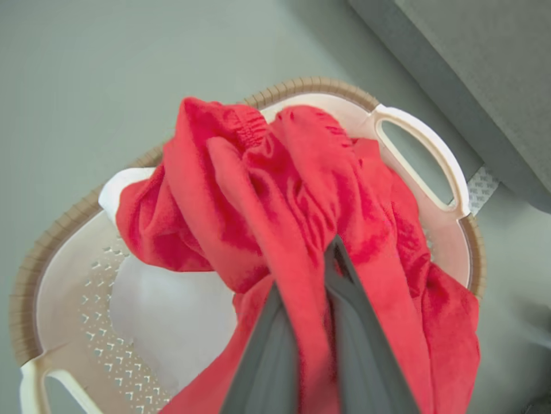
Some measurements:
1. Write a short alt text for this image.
Red garment held by a gripper above a laundry basket.
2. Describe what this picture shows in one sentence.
A dark gripper holds a piece of red fabric over a pale laundry basket with a brown rim, which sits on a grey-green surface.
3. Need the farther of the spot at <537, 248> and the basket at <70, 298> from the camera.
the spot at <537, 248>
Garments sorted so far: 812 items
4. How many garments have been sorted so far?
So far, 812 items have been sorted.
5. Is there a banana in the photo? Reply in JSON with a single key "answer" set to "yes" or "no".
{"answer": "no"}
